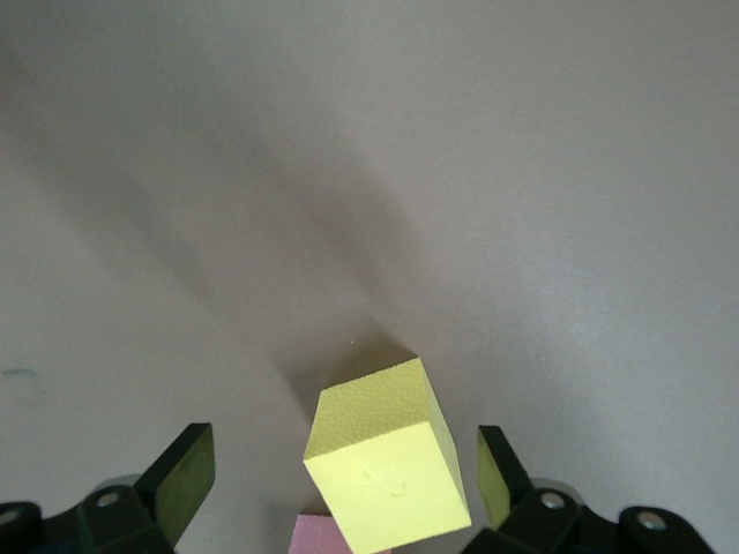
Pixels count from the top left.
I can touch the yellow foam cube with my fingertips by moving 1.4 centimetres right, 1.7 centimetres down and 3.2 centimetres forward.
